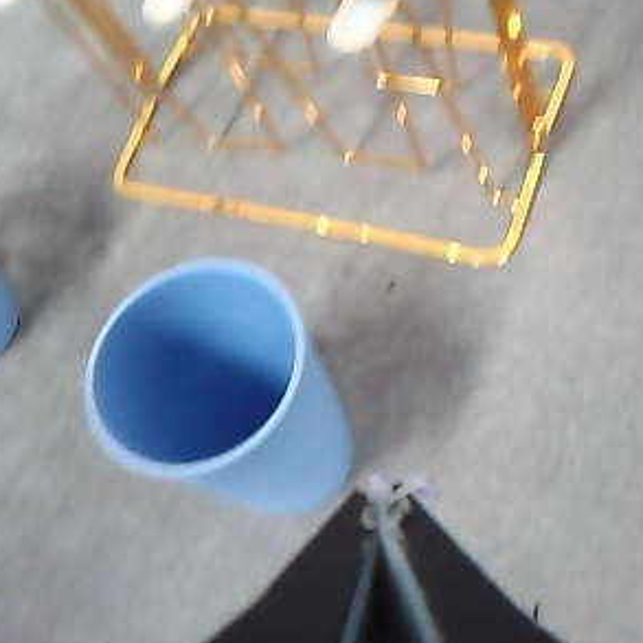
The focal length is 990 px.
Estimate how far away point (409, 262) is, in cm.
47.1
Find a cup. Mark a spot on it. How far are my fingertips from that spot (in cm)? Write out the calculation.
Where the fingertips would meet: at (389, 512), depth ~ 13.4 cm
Cup: at (209, 391), depth ~ 42.2 cm
Forward = object depth - fingertip depth = 42.2 - 13.4 = 28.8 cm
Right of the fingertips ~ -7.7 cm
Down from the fingertips ~ 0.4 cm
Distance = sqrt(forward**2 + right**2 + down**2) = sqrt(28.8**2 + (-7.7)**2 + 0.4**2) = 29.8 cm
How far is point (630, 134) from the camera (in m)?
0.47
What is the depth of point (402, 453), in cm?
43.1
